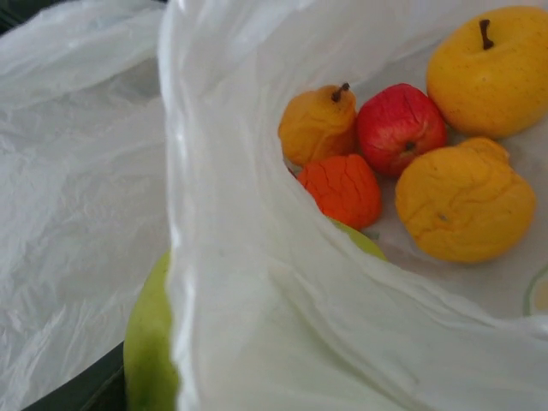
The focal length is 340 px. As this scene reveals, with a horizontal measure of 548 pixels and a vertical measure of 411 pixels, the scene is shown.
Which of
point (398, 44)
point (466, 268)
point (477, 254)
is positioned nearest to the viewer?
point (477, 254)

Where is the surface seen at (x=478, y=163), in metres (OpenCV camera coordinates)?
(0.104, -0.022, 0.172)

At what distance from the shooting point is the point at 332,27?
0.33m

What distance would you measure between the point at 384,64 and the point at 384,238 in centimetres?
19.1

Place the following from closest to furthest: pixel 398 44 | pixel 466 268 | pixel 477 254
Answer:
1. pixel 477 254
2. pixel 466 268
3. pixel 398 44

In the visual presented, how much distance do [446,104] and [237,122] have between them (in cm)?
17.7

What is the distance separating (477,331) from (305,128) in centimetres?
17.0

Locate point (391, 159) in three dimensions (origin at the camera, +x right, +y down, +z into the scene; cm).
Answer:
(7.8, -3.2, 22.8)

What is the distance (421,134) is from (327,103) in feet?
0.22

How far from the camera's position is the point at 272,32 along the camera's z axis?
335 mm

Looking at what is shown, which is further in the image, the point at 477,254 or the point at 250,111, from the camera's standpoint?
the point at 250,111

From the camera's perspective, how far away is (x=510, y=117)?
0.20 m

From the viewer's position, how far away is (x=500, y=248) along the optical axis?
0.17 meters

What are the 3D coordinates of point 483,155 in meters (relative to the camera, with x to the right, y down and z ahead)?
(0.110, -0.027, 0.178)

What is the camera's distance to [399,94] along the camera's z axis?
0.23m

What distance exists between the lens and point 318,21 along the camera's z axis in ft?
1.07

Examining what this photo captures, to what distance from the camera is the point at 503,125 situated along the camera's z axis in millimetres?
205

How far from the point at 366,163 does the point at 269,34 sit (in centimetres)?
18.7

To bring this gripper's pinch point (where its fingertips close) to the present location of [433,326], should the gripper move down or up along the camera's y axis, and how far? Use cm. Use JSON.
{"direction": "down", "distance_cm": 3.3}

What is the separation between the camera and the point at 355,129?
0.24 metres

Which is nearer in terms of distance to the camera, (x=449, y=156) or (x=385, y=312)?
(x=449, y=156)

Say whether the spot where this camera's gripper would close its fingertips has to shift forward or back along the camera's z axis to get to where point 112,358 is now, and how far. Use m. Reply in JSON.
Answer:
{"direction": "back", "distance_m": 0.028}

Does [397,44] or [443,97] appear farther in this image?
[397,44]

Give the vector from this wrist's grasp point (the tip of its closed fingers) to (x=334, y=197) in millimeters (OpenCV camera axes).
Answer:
(35, -40, 124)

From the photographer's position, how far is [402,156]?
22.5 centimetres

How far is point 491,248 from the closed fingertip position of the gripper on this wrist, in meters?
0.13

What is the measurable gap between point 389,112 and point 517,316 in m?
0.14
